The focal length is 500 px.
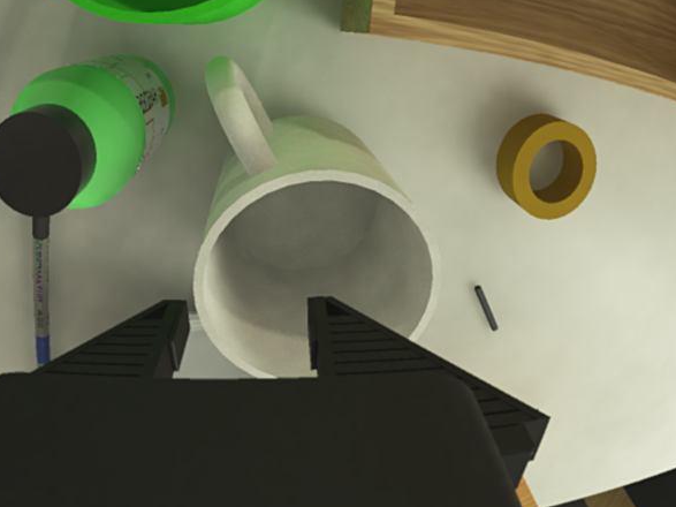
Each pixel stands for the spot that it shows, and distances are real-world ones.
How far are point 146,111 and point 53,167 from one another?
1.90 inches

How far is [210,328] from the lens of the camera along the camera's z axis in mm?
154

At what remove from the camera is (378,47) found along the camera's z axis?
0.206 metres

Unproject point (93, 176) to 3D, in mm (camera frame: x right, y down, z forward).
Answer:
(-71, -22, 131)

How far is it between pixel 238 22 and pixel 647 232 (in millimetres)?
262

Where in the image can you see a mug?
(303,235)

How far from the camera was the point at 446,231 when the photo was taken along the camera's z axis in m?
0.250

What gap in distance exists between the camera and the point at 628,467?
1.274ft

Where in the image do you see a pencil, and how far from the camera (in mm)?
(40,288), 223 mm

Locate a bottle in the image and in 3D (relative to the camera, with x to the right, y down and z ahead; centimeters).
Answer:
(80, 134), at (-6.8, -3.2, 11.7)

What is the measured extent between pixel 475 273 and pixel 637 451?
11.39 inches

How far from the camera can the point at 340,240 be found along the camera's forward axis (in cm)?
23.9

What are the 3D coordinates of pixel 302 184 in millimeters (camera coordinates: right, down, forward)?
(-16, -31, 225)

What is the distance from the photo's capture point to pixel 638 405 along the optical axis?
346 millimetres

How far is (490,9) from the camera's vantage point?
20.1 centimetres

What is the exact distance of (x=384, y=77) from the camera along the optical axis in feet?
0.695

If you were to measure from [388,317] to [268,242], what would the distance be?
3.09 inches
